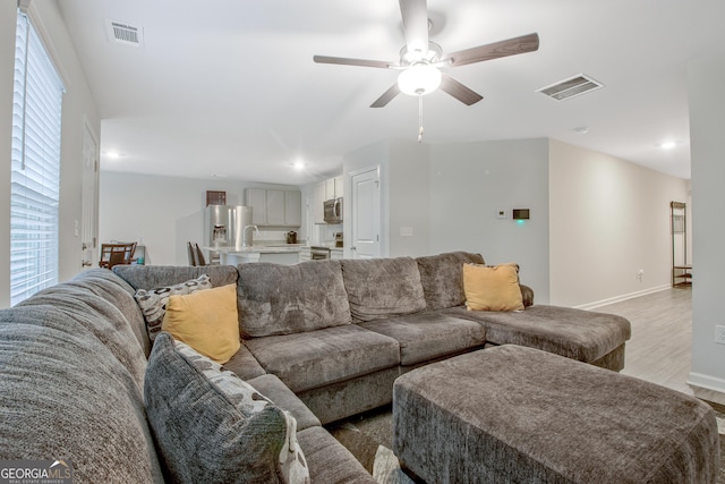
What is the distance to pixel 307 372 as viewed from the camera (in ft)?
5.74

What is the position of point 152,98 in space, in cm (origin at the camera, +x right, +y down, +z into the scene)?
(-200, -137, 316)

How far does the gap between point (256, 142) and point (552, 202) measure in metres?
4.06

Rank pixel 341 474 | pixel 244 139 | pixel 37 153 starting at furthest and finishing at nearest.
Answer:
1. pixel 244 139
2. pixel 37 153
3. pixel 341 474

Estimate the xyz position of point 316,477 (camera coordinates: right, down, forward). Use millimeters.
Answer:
(-121, 621, 874)

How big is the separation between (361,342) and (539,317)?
1.45 meters

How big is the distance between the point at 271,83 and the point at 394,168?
212cm

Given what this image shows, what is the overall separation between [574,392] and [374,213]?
3.67 metres

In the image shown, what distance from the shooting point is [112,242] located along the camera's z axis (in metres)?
6.52

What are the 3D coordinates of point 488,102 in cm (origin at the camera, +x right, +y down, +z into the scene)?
(125, -138, 328)

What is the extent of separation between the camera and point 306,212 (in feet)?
26.8

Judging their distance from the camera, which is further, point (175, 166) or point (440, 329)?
point (175, 166)

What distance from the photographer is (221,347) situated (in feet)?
5.63

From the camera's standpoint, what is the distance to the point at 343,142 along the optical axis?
15.3 feet

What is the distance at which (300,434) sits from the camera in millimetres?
1073

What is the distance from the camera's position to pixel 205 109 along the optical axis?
3.41 metres

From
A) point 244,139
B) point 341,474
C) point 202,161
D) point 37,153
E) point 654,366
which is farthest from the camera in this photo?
point 202,161

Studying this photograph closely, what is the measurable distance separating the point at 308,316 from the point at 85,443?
1.90 m

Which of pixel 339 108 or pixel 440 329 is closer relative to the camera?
pixel 440 329

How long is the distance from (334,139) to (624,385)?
4.03 m

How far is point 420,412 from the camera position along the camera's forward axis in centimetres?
137

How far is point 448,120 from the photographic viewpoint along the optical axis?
3.81m

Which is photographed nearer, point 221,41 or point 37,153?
point 37,153
